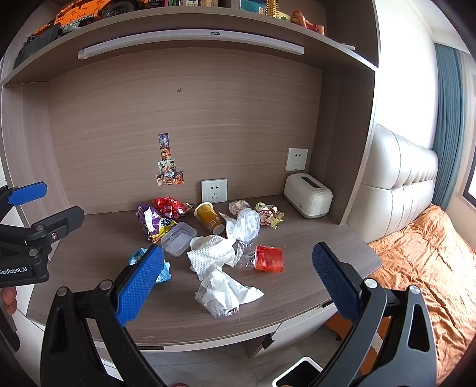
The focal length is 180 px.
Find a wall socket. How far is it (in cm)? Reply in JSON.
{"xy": [296, 159], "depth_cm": 63.3}
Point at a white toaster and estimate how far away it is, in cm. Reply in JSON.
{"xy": [308, 195], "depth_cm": 54.1}
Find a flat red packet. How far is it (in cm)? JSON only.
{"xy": [268, 258], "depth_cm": 36.6}
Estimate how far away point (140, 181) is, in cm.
51.3
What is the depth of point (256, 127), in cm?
54.0
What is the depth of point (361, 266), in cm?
37.9
